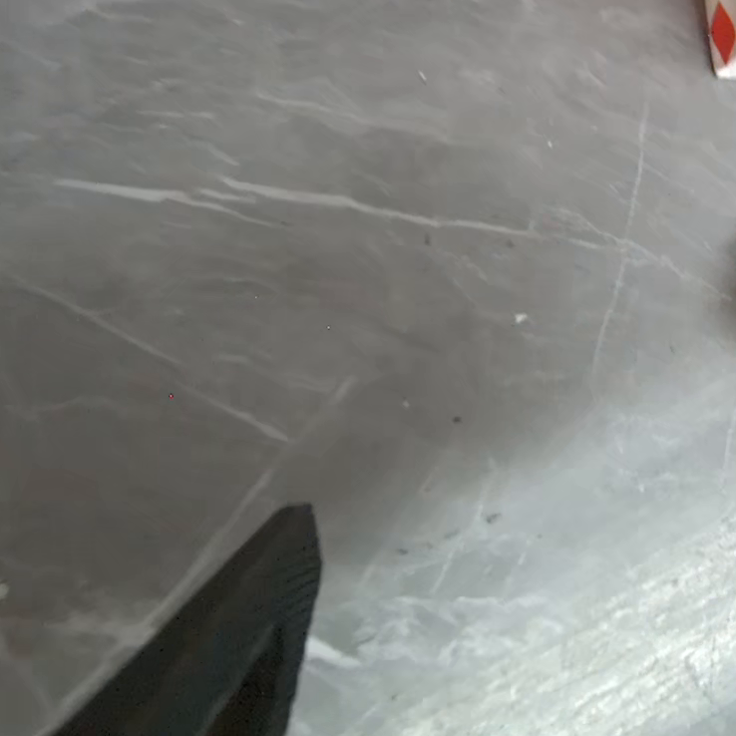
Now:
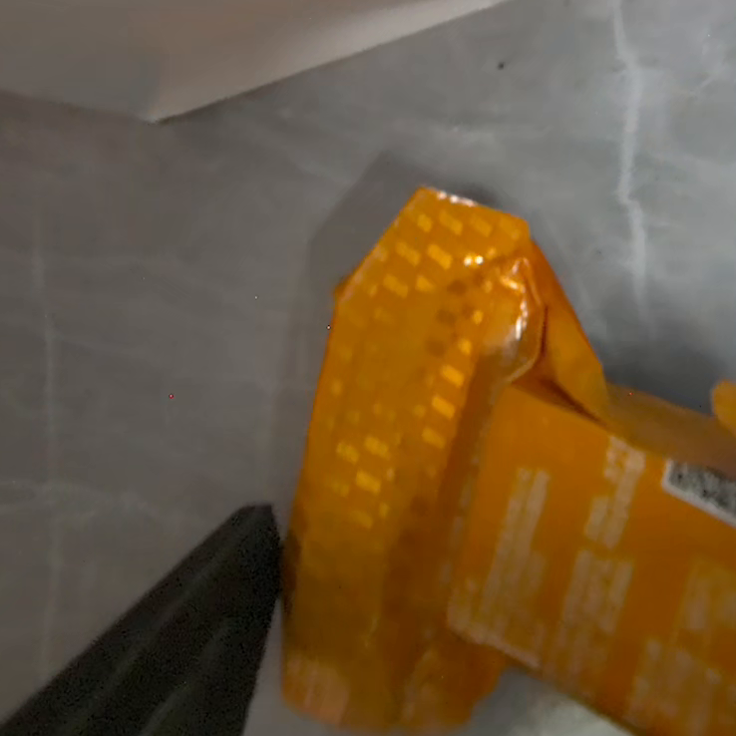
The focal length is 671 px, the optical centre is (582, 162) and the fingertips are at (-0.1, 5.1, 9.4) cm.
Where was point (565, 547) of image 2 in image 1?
out of view
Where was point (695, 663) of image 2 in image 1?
out of view
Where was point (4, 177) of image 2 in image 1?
[634, 79]
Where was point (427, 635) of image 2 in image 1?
out of view
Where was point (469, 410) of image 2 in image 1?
out of view
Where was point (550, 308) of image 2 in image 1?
out of view
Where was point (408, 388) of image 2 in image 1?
out of view
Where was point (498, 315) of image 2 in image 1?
out of view
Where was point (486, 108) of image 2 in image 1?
out of view
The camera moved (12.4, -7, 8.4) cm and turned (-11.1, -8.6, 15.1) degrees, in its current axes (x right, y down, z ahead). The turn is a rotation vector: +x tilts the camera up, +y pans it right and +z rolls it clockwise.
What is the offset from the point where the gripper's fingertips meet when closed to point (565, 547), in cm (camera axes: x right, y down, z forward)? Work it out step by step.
Match in image 1: out of view, so can't triangulate
Estimated depth ≈ 8.5 cm
Right of the camera ≈ -0.2 cm
Down from the camera ≈ 4.6 cm
From the fingertips = (right, down, depth) - fingertips = (-0.2, 4.6, 8.5) - (-0.1, 5.1, 9.4) = (-0.1, -0.5, -0.9) cm
Between the fingers? yes
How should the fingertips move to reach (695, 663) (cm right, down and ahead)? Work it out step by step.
Match in image 1: out of view, so can't triangulate
Estimated depth ≈ 8.4 cm
Right of the camera ≈ 1.4 cm
Down from the camera ≈ 5.9 cm
From the fingertips = (right, down, depth) - fingertips = (1.4, 5.9, 8.4) - (-0.1, 5.1, 9.4) = (1.5, 0.8, -1.0) cm
Between the fingers? yes
